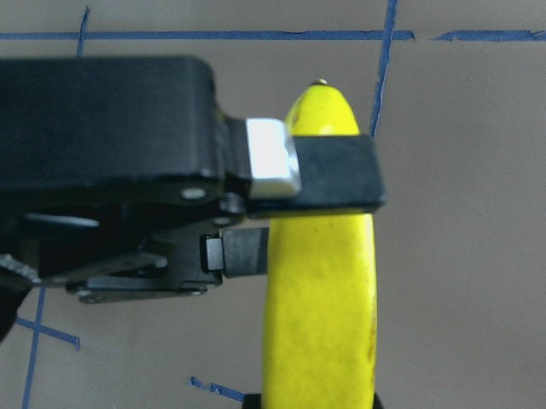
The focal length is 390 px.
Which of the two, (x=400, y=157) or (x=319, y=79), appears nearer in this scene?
(x=400, y=157)

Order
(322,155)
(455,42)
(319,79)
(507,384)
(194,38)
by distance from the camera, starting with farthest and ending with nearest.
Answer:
1. (194,38)
2. (319,79)
3. (455,42)
4. (507,384)
5. (322,155)

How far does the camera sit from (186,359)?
45.2 centimetres

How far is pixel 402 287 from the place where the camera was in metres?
0.377

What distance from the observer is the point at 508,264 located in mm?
348

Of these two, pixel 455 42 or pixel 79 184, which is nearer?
pixel 79 184

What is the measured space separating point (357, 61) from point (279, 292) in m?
0.340

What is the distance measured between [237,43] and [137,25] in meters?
0.145

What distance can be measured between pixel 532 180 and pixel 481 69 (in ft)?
0.362

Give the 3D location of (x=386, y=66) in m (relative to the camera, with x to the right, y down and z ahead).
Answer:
(0.111, -0.135, 0.391)

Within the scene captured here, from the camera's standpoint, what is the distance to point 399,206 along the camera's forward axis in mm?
381

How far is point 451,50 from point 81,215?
0.380 metres

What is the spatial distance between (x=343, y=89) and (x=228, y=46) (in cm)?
14.6

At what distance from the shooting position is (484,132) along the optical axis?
0.359 m

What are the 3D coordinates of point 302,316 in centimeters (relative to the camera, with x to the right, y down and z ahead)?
(0.8, 3.4, 11.7)

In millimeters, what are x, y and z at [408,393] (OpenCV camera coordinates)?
(126, 179, 370)

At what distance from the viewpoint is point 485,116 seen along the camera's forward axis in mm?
359

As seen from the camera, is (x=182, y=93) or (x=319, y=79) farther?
(x=319, y=79)

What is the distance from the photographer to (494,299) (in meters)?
0.350

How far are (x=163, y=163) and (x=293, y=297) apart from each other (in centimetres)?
6.4

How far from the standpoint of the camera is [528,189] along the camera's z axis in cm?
34.5

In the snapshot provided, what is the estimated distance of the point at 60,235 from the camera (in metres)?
0.095

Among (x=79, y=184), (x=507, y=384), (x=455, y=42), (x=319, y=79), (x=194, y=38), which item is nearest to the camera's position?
(x=79, y=184)
